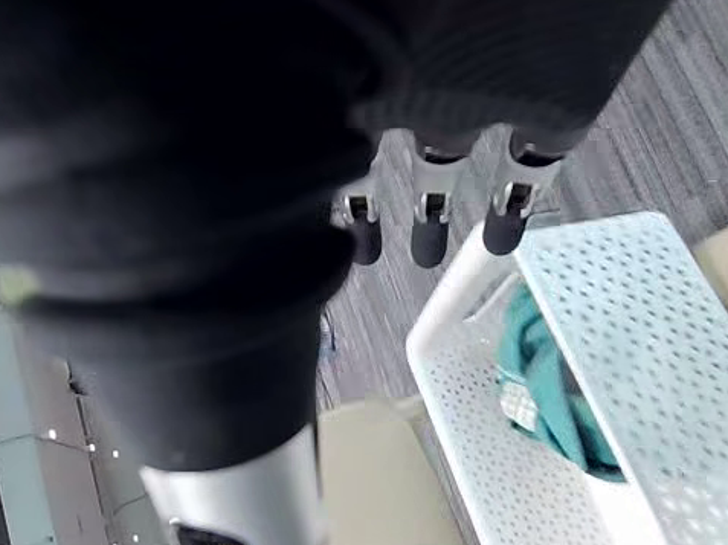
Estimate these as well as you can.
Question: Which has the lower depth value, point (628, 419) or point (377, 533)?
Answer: point (628, 419)

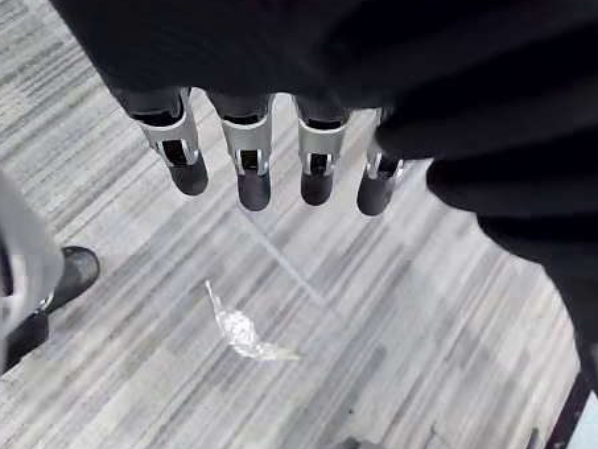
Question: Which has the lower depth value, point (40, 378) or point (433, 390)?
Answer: point (40, 378)

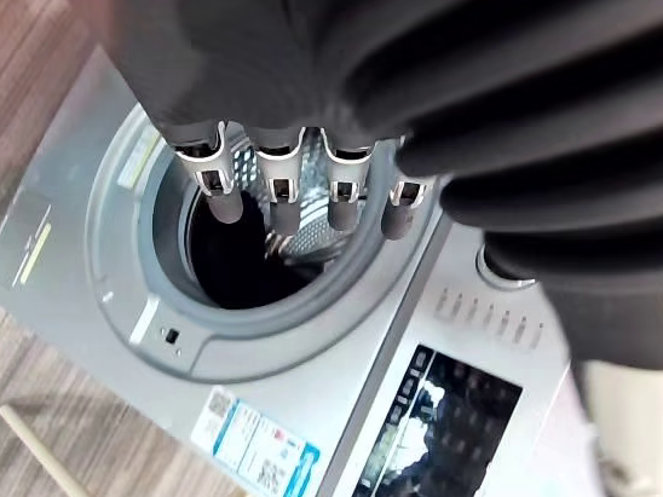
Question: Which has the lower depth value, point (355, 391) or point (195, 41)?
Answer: point (195, 41)

